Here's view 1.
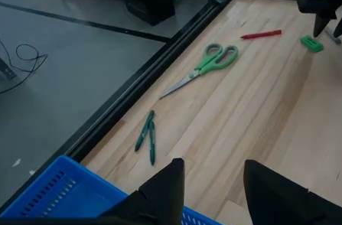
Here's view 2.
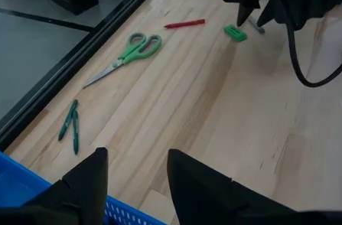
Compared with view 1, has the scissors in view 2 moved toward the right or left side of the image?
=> Left.
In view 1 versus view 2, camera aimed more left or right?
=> Left.
